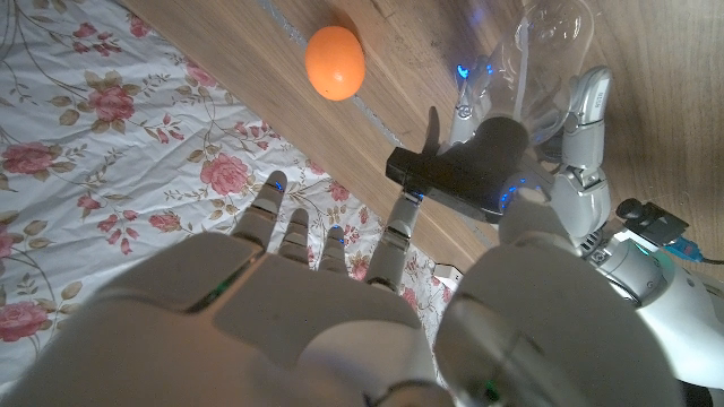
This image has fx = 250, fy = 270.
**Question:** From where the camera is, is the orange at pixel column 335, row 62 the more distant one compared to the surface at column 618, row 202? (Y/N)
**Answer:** N

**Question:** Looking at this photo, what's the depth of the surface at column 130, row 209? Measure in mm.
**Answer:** 417 mm

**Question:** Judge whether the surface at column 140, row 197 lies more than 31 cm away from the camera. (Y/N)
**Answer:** Y

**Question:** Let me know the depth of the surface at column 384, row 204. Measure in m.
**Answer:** 0.667 m

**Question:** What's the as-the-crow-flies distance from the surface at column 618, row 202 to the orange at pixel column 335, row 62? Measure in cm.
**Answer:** 44.0 cm

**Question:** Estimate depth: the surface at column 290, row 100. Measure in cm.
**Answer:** 46.3 cm

